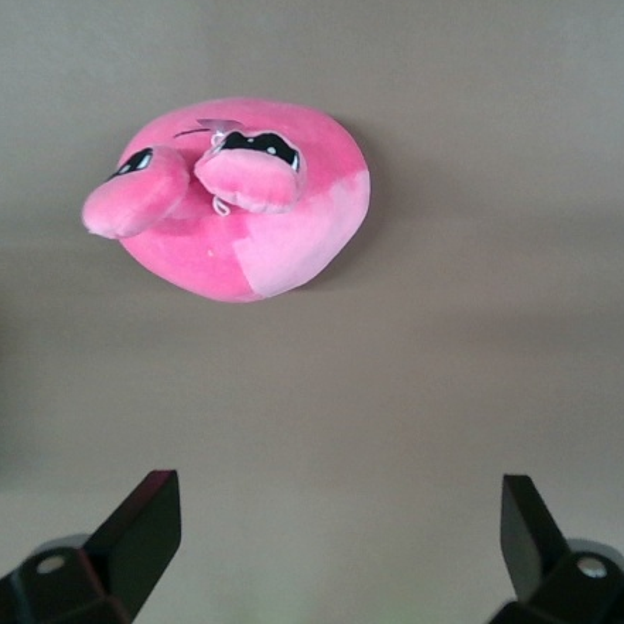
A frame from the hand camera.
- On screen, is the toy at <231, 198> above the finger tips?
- Yes.
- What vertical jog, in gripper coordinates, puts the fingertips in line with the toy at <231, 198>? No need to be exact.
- Shift 0.09 m up.
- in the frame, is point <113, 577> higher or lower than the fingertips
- Point <113, 577> is lower in the frame.
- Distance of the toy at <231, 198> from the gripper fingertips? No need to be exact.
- About 0.17 m from the toy at <231, 198>.
